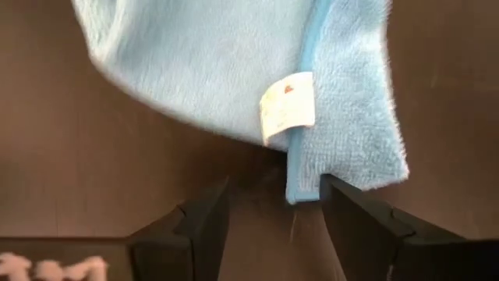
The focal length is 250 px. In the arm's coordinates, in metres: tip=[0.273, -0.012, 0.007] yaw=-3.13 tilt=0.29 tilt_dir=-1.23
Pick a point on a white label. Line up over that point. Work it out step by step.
White label: at (288, 105)
Going straight down, the gripper lands at: (275, 178)
Error right in the picture ≈ 0.004 m
Error up in the picture ≈ 0.033 m
Picture right, in the arm's axes = (cos(yaw), sin(yaw)) = (cos(-3.13), sin(-3.13)) = (-1.000, -0.012)
Picture up, in the arm's axes = (-sin(yaw), cos(yaw)) = (0.012, -1.000)
Move = error right × picture right + error up × picture up = 0.004 × (-1.000, -0.012) + 0.033 × (0.012, -1.000) = (-0.004, -0.033) m
New position = tip + move = (0.273, -0.012) + (-0.004, -0.033) = (0.269, -0.045) m
Distance to move = √((-0.004)² + (-0.033)²) = 0.033 m
Lined up to begin with (within 0.02 m)? 0.033 ≥ 0.02, so no
